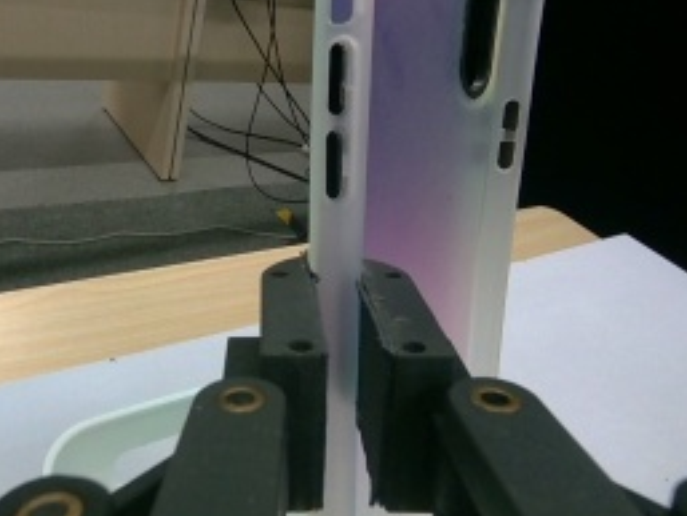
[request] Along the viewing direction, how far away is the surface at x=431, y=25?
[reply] The surface at x=431, y=25 sits about 158 mm away.
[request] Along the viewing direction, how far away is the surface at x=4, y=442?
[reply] The surface at x=4, y=442 sits about 270 mm away.
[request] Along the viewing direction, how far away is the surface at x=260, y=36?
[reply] The surface at x=260, y=36 sits about 1651 mm away.
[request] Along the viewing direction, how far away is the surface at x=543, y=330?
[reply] The surface at x=543, y=330 sits about 498 mm away.
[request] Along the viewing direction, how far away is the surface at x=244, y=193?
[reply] The surface at x=244, y=193 sits about 1900 mm away.
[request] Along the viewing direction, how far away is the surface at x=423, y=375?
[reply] The surface at x=423, y=375 sits about 80 mm away.
